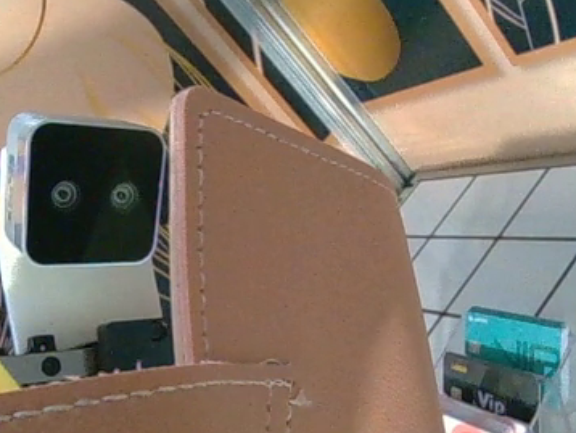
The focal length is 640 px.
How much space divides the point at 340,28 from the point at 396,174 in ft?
0.751

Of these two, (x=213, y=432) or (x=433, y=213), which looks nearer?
(x=213, y=432)

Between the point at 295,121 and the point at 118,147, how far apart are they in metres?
0.718

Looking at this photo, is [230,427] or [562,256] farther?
[562,256]

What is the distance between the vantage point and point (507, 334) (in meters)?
0.460

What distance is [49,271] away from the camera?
0.185 m

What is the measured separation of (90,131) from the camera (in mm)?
184

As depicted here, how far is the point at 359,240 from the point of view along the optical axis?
0.417 ft

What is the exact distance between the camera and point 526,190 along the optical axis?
69.8cm

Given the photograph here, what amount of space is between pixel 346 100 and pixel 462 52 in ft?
0.677

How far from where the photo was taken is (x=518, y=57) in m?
0.677

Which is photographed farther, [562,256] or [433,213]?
[433,213]

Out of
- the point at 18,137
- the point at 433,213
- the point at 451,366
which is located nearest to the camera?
the point at 18,137

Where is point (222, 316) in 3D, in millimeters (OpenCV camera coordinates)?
(-9, 14, 91)

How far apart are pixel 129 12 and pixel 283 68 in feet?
0.706

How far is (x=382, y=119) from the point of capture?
90.2 centimetres

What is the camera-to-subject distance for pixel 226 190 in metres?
0.098

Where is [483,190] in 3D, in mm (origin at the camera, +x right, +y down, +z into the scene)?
(219, -27, 756)

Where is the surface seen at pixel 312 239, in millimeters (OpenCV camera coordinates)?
(4, 4, 114)

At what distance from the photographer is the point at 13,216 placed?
0.177 meters

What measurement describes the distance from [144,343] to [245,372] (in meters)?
0.121

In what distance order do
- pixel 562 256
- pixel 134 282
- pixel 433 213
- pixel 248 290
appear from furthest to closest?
pixel 433 213, pixel 562 256, pixel 134 282, pixel 248 290

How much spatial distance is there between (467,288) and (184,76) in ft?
1.427
